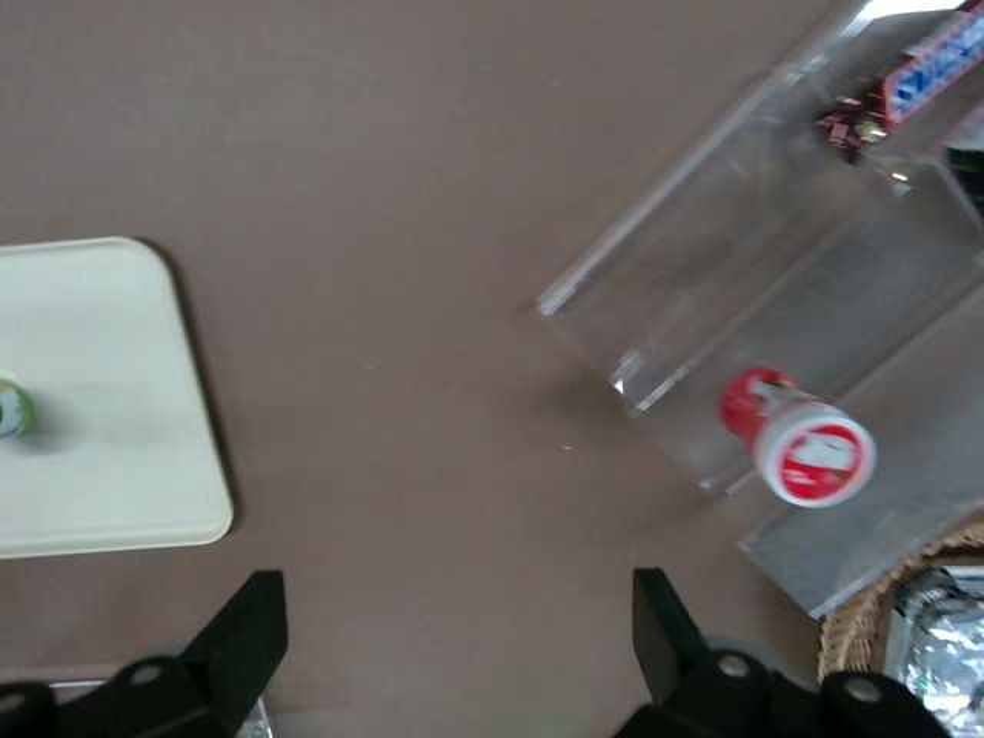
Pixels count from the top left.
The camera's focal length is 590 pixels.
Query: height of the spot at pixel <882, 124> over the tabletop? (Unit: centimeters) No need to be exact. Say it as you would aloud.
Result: five centimetres
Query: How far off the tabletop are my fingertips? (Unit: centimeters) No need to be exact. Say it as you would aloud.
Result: thirty-two centimetres
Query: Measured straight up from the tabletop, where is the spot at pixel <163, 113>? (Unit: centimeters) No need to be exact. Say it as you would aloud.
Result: zero centimetres
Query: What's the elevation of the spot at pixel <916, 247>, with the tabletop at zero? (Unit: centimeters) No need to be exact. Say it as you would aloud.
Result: six centimetres
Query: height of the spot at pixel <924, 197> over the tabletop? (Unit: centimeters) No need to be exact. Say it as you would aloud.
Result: six centimetres
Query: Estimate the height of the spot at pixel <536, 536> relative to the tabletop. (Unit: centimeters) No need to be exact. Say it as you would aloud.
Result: zero centimetres
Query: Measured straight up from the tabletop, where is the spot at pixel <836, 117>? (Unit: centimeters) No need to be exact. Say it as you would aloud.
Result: four centimetres
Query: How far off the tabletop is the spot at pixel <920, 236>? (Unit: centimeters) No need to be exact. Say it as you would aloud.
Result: six centimetres
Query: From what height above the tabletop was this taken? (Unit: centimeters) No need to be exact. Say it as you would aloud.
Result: forty-five centimetres
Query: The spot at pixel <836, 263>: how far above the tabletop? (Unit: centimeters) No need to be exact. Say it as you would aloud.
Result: six centimetres
